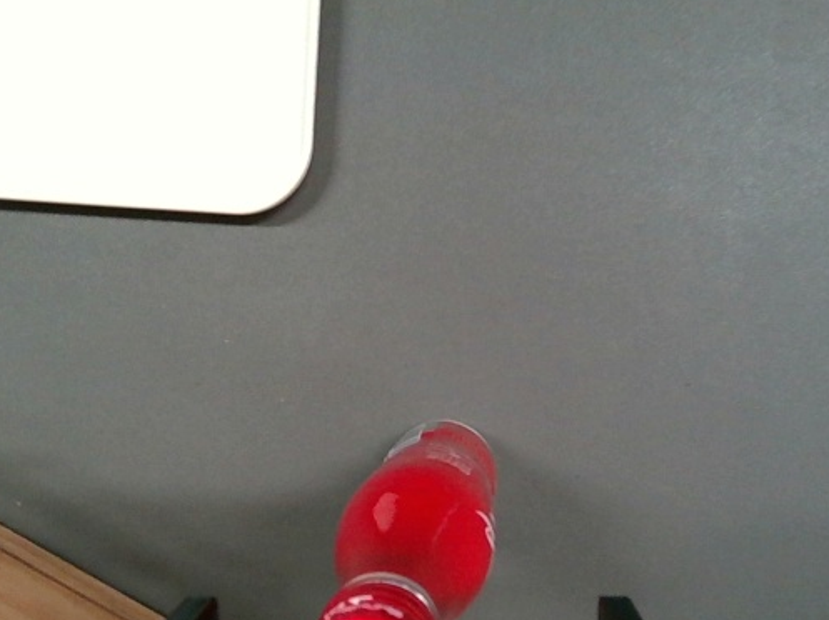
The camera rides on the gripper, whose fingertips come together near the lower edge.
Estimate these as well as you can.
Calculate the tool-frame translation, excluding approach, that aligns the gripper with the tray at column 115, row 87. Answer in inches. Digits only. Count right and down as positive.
[-5.8, -7.0]
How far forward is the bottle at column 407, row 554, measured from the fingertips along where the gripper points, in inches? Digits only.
1.0
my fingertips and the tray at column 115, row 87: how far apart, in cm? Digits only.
28.8
